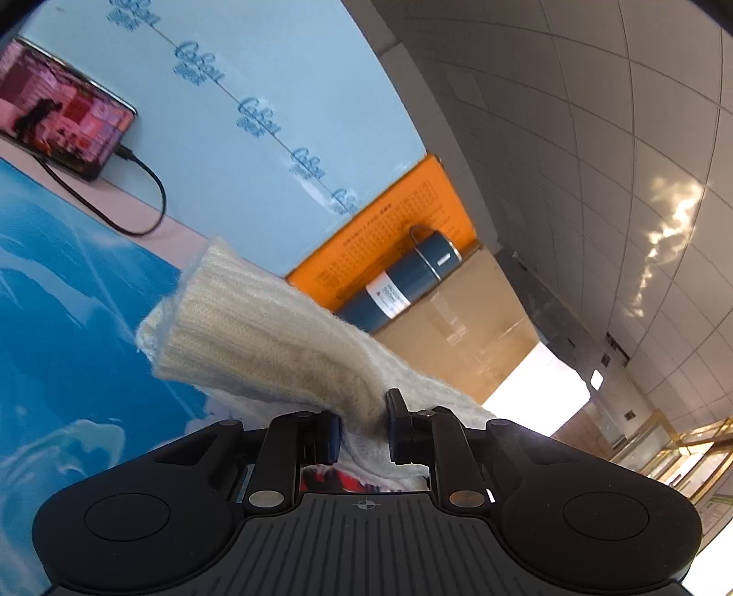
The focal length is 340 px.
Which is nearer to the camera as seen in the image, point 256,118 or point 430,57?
point 256,118

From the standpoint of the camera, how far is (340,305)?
563mm

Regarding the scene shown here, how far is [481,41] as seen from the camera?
2086 millimetres

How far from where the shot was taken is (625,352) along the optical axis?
3.760 metres

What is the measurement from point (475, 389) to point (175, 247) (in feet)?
2.153

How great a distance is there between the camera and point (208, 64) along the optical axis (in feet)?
0.692

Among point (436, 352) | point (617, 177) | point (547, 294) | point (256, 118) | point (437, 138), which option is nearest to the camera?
point (256, 118)

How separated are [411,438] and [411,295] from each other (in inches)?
16.77

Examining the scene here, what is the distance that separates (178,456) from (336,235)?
43.0 cm

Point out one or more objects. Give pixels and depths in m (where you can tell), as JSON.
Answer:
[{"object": "light blue foam board", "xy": [257, 115], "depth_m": 0.278}, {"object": "dark blue vacuum bottle", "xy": [399, 284], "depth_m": 0.505}, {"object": "cardboard box", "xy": [463, 321], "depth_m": 0.629}, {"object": "orange sheet", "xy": [390, 239], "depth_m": 0.518}, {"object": "cream cable-knit sweater", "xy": [257, 339]}, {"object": "phone", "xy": [60, 110]}]

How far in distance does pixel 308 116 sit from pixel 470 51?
3176mm

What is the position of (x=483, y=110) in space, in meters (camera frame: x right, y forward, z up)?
(1.265, 3.097, 2.233)

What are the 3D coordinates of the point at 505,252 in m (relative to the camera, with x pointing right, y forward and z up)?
(2.609, 6.059, 1.196)

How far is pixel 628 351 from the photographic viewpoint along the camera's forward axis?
364.6 cm

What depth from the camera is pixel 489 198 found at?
498.1 cm

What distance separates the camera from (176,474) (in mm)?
62

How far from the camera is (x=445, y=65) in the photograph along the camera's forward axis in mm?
2895

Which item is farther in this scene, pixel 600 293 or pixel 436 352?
pixel 600 293
